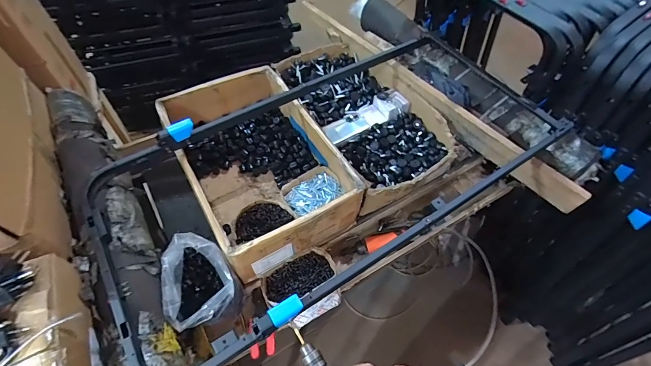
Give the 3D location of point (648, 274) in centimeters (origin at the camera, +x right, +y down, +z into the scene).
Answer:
(101.0, 28.6, 104.1)

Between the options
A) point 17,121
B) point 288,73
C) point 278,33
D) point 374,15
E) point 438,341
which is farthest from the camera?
point 278,33

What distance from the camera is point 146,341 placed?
22.41 inches

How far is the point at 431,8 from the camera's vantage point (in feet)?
3.924

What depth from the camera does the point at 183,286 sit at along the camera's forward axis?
726mm

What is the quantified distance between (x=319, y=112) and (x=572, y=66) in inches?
27.38

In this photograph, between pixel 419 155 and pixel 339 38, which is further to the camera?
pixel 339 38

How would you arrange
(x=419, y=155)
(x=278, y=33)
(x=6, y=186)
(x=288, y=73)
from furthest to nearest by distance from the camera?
(x=278, y=33) > (x=288, y=73) > (x=419, y=155) > (x=6, y=186)

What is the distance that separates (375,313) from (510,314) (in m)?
0.578

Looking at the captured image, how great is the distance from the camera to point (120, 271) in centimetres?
63.1

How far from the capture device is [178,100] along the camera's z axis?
2.954 ft

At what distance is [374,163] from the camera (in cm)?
95.6

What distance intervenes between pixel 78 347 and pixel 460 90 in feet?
3.487

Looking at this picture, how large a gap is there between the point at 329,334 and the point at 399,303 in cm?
34.0

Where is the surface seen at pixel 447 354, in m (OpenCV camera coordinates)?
(0.500, 0.701, 1.364)

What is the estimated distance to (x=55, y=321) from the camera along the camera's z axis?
515mm

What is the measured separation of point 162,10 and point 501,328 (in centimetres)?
194.5

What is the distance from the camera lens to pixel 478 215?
65.84 inches

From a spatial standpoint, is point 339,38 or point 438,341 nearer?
point 339,38

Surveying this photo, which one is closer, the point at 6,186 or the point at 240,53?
the point at 6,186

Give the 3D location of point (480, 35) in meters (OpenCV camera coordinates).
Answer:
(0.681, -0.649, 1.465)

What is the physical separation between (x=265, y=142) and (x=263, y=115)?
110 mm

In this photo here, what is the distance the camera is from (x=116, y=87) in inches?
66.90
